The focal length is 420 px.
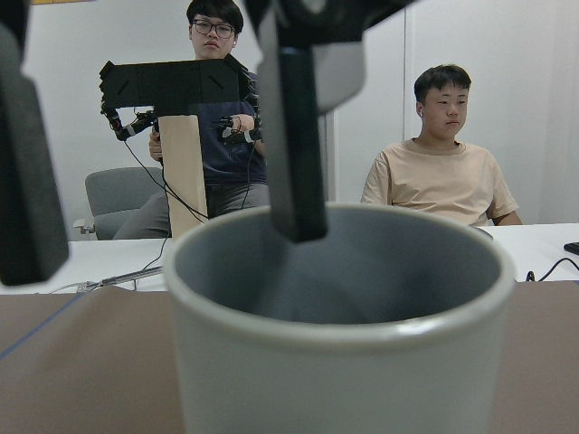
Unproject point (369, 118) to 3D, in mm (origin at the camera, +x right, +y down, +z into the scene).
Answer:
(466, -571, 2467)

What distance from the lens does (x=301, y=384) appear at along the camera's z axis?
7.1 centimetres

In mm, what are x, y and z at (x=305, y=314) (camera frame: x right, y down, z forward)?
(5, 34, 144)

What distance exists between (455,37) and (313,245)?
2.590 meters

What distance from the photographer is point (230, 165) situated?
5.237 ft

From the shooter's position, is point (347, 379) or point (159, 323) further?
point (159, 323)

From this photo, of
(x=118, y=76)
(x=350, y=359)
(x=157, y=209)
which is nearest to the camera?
(x=350, y=359)

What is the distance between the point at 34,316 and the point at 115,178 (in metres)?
1.857

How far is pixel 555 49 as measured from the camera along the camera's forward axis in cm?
229.5

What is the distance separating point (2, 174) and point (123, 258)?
3.719 feet

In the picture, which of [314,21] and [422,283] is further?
[314,21]

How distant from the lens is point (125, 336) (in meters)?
0.555

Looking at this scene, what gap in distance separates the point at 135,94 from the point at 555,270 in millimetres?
1181

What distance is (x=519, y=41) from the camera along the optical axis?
2.335m

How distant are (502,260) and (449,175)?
5.143 feet

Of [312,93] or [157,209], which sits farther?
[157,209]

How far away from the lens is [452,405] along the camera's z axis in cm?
8.0

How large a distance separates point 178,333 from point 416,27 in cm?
259.3

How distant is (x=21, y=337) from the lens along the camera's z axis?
1.862ft

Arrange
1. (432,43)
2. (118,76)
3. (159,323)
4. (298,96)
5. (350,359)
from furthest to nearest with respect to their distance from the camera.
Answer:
(432,43) → (118,76) → (159,323) → (298,96) → (350,359)

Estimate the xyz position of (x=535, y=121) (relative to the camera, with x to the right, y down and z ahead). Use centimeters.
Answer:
(142.3, -54.8, 243.0)

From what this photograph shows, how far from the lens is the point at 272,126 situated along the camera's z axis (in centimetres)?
16.1

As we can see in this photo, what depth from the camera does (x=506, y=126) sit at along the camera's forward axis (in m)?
2.445
